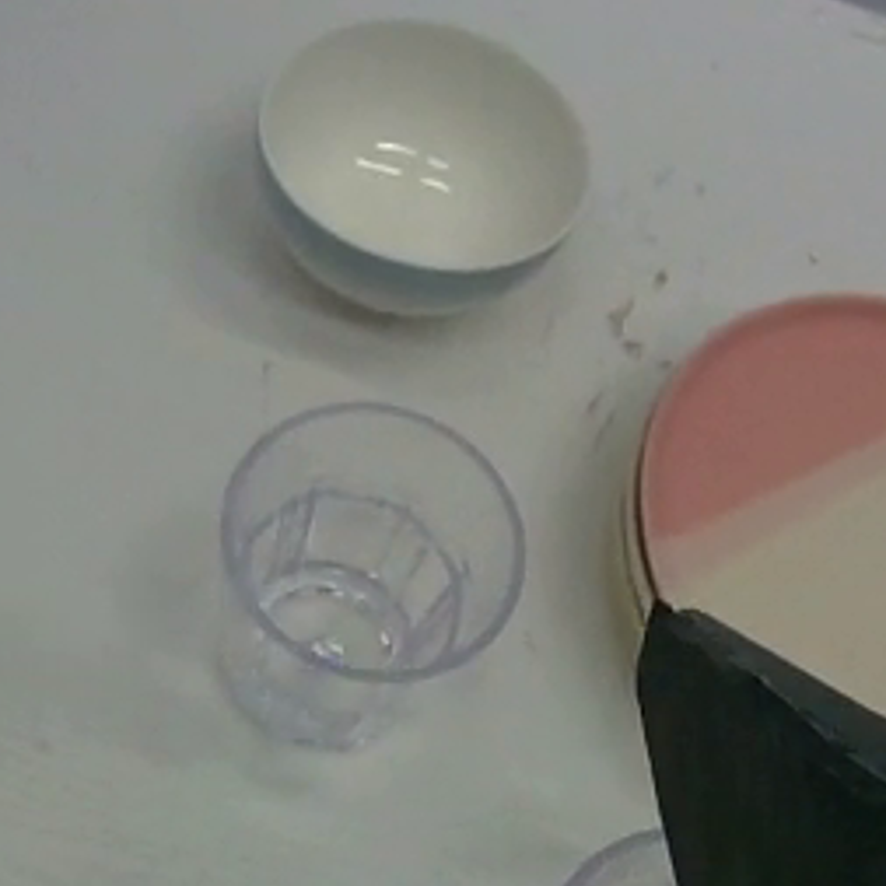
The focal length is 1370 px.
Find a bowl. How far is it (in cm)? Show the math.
Pixel: (425, 155)
Opposite edges: (267, 168), (586, 168)
Span in pixels = 586 − 267 = 319 px
Actual span ≈ 11.2 cm
Depth = focal length × actual span ÷ span in pixels = 1370 × 11.2 ÷ 319 = 48.1 cm
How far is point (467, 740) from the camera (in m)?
0.434
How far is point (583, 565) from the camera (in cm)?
47.1
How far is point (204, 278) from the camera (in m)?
0.506
